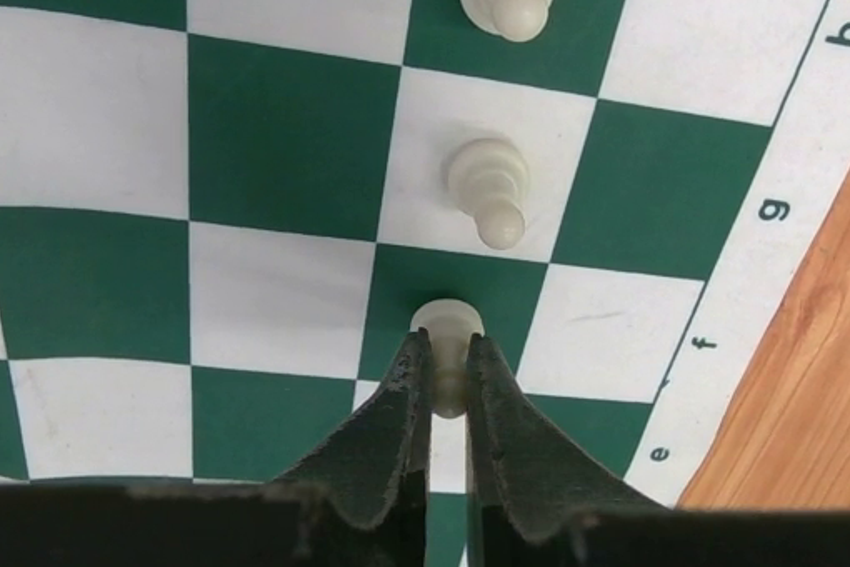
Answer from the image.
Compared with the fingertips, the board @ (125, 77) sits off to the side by 5.7cm to the left.
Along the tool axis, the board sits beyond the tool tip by 2.3cm.
